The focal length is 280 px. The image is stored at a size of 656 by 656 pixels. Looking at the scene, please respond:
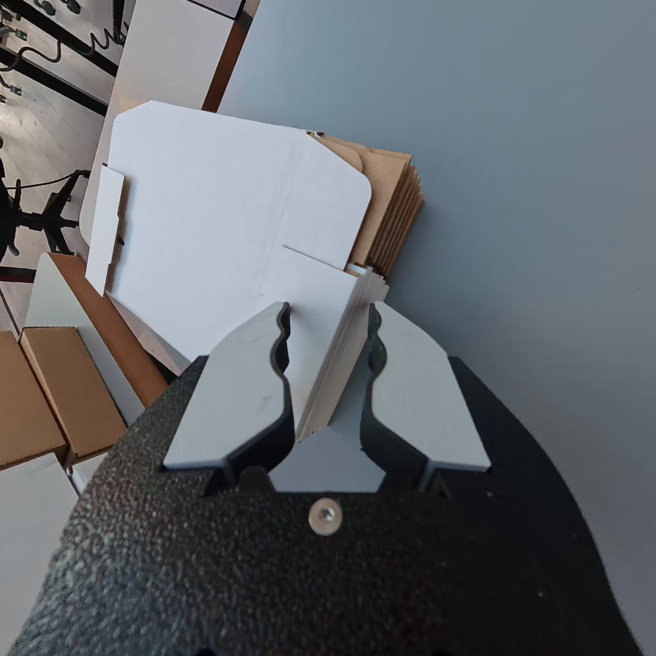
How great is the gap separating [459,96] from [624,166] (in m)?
0.082

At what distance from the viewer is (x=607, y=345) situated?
0.119 meters

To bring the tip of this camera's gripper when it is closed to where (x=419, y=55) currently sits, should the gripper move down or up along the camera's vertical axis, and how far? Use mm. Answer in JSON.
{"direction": "up", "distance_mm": 139}

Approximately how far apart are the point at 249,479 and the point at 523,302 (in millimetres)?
141

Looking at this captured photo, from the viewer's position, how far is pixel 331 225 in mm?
128

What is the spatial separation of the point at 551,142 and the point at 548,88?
0.024m

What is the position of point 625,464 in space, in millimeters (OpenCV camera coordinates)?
(127, 58, 118)

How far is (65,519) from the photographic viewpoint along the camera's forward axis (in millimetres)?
179

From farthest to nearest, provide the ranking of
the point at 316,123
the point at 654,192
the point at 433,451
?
the point at 316,123
the point at 654,192
the point at 433,451

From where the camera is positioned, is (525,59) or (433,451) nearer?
(433,451)

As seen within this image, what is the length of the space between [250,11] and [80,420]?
0.364m

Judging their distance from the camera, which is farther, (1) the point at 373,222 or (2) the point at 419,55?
(2) the point at 419,55

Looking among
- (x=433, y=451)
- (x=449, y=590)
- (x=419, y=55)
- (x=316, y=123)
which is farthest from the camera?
(x=316, y=123)

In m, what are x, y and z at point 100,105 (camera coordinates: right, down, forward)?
(-1.089, -1.065, 1.316)

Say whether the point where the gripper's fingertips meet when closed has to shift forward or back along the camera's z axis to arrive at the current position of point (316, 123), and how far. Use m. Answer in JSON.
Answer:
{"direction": "forward", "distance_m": 0.040}

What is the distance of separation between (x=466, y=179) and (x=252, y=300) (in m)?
0.130

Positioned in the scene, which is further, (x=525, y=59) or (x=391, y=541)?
(x=525, y=59)

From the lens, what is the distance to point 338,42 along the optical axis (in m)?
0.173

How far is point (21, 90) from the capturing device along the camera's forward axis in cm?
225.9

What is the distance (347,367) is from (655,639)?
0.172m

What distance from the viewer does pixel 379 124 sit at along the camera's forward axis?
0.163 meters

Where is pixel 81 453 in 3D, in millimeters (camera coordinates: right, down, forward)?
(-200, 102, 223)

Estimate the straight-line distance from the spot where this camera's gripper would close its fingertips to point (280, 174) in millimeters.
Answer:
71

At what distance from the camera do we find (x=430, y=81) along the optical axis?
14.9 centimetres

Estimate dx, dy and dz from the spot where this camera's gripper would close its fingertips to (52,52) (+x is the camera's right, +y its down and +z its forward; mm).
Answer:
(-1974, -1968, 1831)

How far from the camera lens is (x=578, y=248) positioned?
0.122m

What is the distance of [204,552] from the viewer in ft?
0.146
